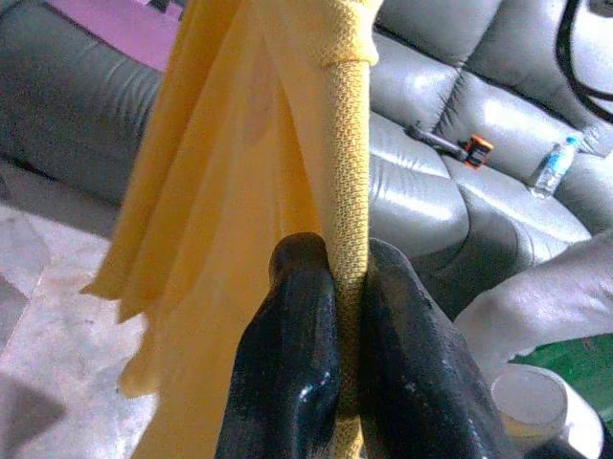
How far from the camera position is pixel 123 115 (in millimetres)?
762

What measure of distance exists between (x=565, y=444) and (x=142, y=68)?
86.1cm

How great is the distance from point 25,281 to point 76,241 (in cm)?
13.6

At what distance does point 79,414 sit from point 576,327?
0.978 metres

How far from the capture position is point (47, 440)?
648 mm

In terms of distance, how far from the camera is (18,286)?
0.781 m

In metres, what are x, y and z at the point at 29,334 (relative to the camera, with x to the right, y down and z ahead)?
(-0.533, 0.198, 0.733)

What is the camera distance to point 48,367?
713 millimetres

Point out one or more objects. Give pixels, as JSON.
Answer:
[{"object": "ribbed yellow band", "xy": [347, 172]}]

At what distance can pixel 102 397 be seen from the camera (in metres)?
0.725

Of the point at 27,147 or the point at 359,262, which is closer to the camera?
the point at 359,262

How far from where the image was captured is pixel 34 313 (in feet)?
2.497

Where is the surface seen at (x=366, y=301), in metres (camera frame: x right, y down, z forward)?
(0.010, 0.013, 0.070)

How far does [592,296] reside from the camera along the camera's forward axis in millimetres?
767

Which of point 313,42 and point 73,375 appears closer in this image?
point 313,42

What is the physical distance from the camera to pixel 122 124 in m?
0.773

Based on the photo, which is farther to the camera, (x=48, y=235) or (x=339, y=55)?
(x=48, y=235)

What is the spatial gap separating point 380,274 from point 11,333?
886mm
